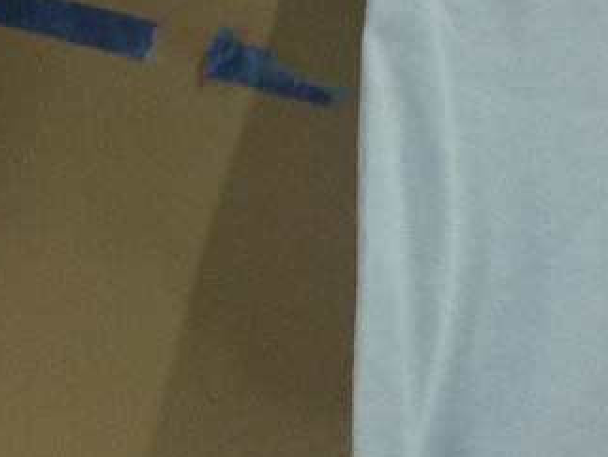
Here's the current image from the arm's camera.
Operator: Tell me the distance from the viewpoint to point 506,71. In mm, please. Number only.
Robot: 211
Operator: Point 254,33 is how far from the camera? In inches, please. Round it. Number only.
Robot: 8
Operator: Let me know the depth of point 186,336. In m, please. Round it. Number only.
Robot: 0.22
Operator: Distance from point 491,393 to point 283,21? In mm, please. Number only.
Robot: 104
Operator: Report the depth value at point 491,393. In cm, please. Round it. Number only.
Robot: 22
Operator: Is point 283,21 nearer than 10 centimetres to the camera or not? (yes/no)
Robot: no
